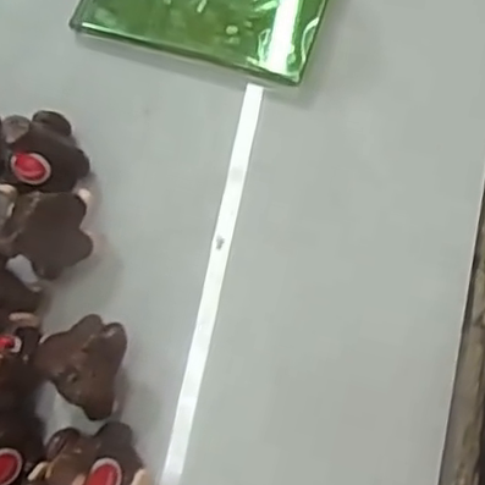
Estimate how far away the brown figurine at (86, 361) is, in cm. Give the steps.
Edges: (92, 314), (93, 421)
Physical size ~ 2.6 cm
Size in the image = sqrt((93 - 92)**2 + (421 - 314)**2) = 107 px
Focal length ~ 750 px
Distance from the camera = focal length * physical size / size in the image = 750 * 2.6 / 107 = 18.2 cm
